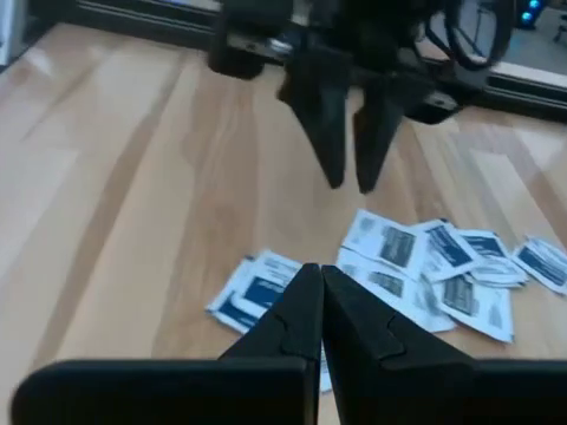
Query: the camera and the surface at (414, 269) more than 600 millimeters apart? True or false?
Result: false
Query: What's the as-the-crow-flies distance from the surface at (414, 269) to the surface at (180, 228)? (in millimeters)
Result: 162 millimeters
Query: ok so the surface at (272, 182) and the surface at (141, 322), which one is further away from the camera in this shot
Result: the surface at (272, 182)
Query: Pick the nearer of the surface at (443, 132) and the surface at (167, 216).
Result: the surface at (167, 216)
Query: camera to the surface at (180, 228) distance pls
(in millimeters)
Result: 255 millimeters
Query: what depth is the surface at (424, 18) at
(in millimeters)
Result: 232 millimeters
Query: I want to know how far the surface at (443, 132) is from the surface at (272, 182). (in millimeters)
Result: 226 millimeters
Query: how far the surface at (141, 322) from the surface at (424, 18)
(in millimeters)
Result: 242 millimeters
